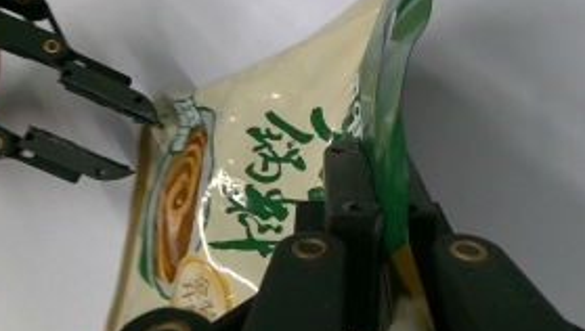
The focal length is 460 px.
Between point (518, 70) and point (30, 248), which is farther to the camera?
point (30, 248)

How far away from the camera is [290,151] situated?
17.2cm

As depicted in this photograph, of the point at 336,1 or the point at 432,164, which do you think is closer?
the point at 432,164

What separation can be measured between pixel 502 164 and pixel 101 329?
0.17 metres

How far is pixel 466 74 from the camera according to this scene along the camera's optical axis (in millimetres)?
153

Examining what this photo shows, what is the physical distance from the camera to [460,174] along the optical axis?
0.14 metres

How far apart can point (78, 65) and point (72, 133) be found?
8.0 cm

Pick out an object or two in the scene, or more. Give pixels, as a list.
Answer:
- pouch (292, 172)

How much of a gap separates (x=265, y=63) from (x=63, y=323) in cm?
14.2

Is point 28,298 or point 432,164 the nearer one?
point 432,164

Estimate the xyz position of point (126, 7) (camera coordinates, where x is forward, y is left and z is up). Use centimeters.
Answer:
(26.0, 9.4, 9.1)

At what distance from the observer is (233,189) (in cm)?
17.8

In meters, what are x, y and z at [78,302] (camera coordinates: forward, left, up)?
(0.205, 0.092, -0.059)

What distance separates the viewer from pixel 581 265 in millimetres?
121

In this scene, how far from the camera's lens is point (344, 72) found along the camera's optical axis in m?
0.17

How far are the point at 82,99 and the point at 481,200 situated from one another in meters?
0.21

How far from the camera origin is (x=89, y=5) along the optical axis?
27.9 centimetres

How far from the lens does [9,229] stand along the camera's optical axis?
0.25m
